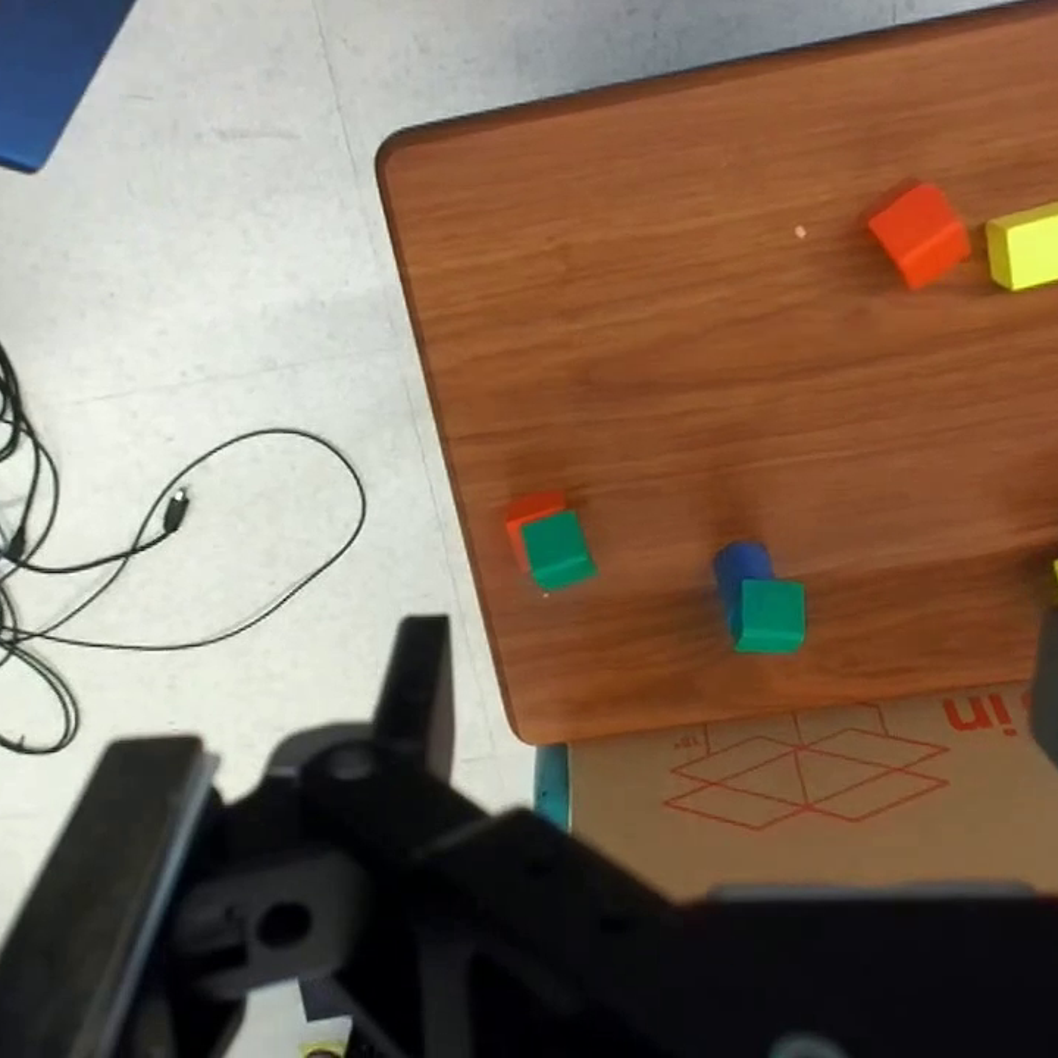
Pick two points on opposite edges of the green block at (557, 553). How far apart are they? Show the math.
Real span ≈ 3.8 cm
Edges: (544, 517), (569, 586)
Apparent span = √((569 − 544)² + (586 − 517)²) = 73 px
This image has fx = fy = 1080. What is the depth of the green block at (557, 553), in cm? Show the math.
Distance from the camera = focal length × real span ÷ apparent span = 1080 × 3.8 ÷ 73 = 56.2 cm
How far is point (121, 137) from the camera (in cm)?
125.1
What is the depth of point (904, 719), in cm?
63.4
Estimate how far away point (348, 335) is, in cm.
134.3
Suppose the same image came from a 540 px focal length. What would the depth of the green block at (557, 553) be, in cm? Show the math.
Distance from the camera = focal length × real span ÷ apparent span = 540 × 3.8 ÷ 73 = 28.1 cm
